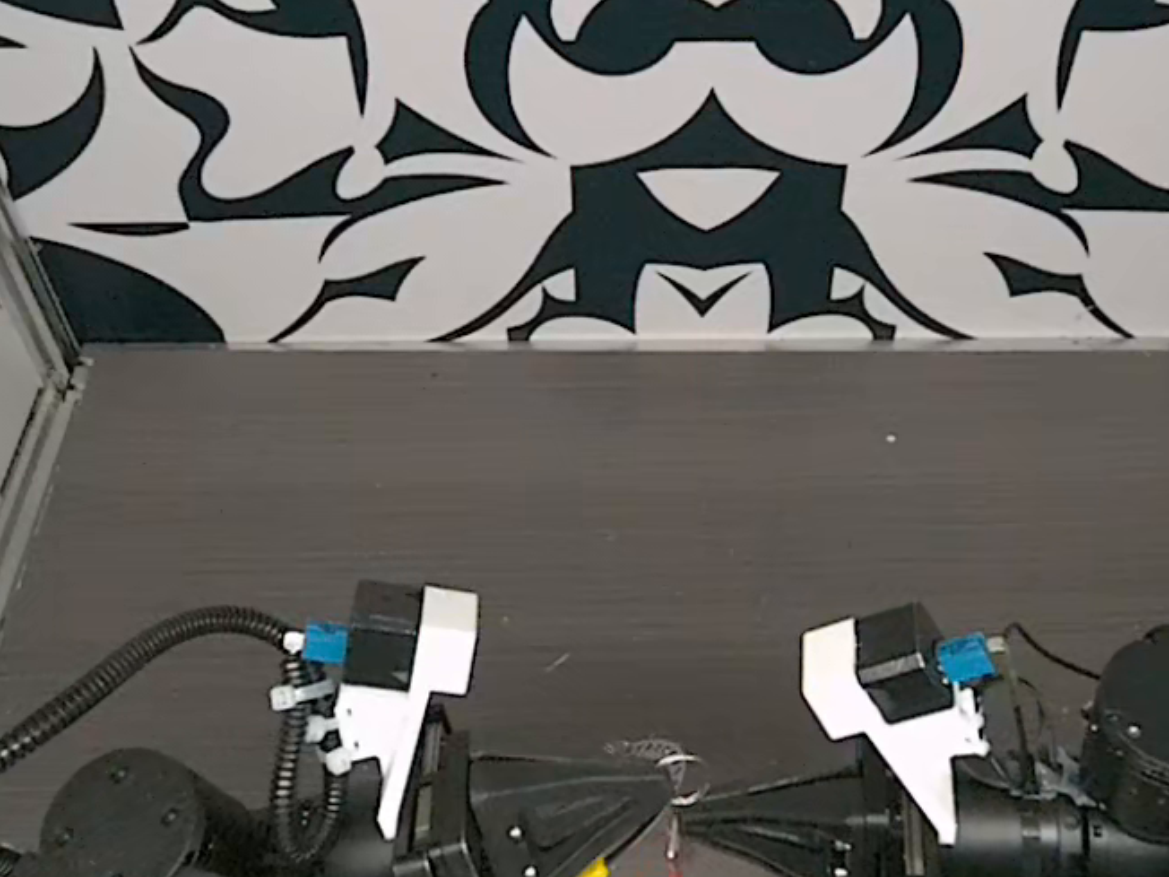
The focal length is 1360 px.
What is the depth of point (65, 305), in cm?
123.4
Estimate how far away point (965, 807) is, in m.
0.514
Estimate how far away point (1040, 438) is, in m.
1.208
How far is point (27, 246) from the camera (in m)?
1.178
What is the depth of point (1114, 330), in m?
1.269
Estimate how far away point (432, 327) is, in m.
1.255
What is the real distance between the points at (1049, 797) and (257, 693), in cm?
29.7
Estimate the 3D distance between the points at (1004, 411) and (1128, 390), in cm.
12.9
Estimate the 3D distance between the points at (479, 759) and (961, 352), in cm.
84.1
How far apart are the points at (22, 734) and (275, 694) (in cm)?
9.9
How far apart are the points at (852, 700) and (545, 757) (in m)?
0.132
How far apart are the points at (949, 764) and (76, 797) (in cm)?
32.0
